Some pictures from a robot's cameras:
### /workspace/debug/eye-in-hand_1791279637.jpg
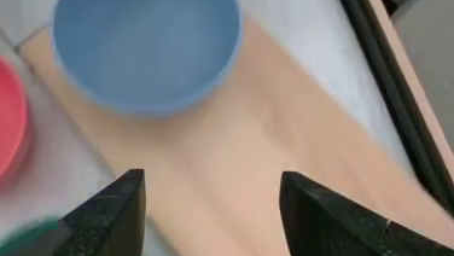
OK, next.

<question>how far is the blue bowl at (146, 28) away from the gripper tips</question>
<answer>0.274 metres</answer>
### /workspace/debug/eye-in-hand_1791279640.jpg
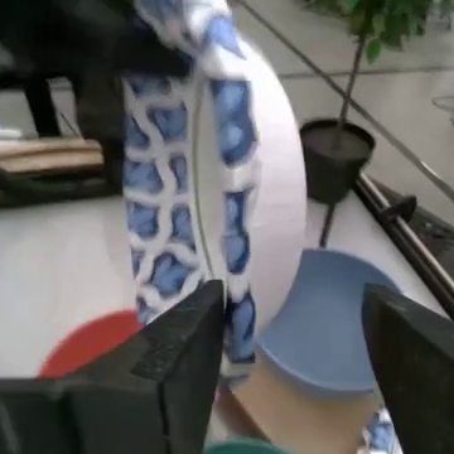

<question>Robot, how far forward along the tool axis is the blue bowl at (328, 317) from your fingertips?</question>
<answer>0.257 metres</answer>
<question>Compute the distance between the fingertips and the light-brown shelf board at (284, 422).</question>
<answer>0.297 metres</answer>
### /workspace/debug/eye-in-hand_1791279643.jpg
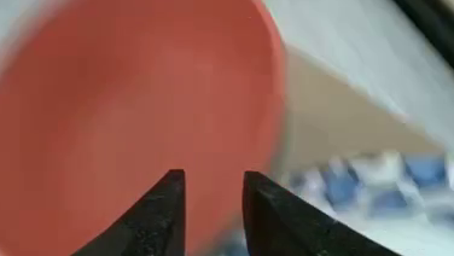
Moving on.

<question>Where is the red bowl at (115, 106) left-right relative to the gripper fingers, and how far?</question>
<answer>Left by 0.052 metres</answer>
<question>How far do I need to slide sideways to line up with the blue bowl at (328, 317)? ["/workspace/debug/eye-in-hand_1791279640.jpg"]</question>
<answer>Right by 0.062 metres</answer>
